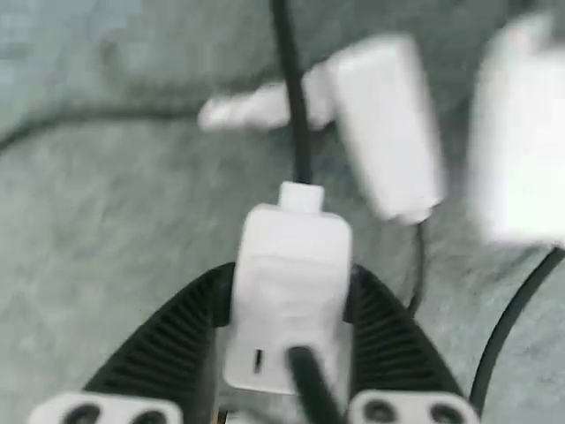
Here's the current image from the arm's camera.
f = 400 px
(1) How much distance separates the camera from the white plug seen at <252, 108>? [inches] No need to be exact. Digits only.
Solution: 5
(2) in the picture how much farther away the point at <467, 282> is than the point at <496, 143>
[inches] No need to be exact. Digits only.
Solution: 1
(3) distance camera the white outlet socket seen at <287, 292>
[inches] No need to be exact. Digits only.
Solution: 4
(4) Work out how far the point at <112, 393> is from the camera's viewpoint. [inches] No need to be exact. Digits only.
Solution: 3
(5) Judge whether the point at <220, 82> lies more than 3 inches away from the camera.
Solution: yes
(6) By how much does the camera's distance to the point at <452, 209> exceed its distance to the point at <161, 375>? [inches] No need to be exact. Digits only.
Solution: 3
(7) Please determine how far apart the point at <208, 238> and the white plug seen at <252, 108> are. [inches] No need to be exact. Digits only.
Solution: 2
